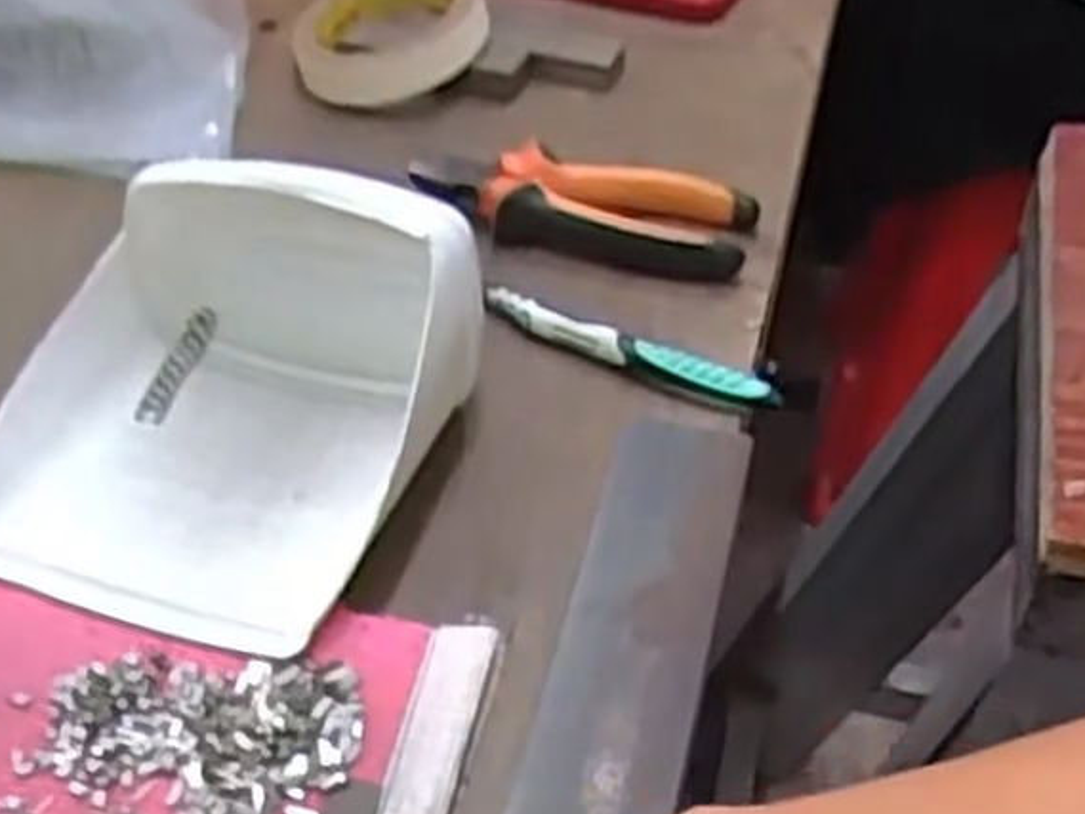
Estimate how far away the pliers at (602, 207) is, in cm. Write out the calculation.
Edges: (406, 169), (745, 236)
Physical size across the line of sight ≈ 15.0 cm
Size in the image = √((745 − 406)² + (236 − 169)²) = 346 px
Focal length ≈ 1440 px
Depth = focal length × physical size / size in the image = 1440 × 15.0 / 346 = 62.4 cm
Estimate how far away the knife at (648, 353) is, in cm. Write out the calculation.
Edges: (485, 305), (781, 404)
Physical size across the line of sight ≈ 12.4 cm
Size in the image = √((781 − 485)² + (404 − 305)²) = 312 px
Depth = focal length × physical size / size in the image = 1440 × 12.4 / 312 = 57.2 cm
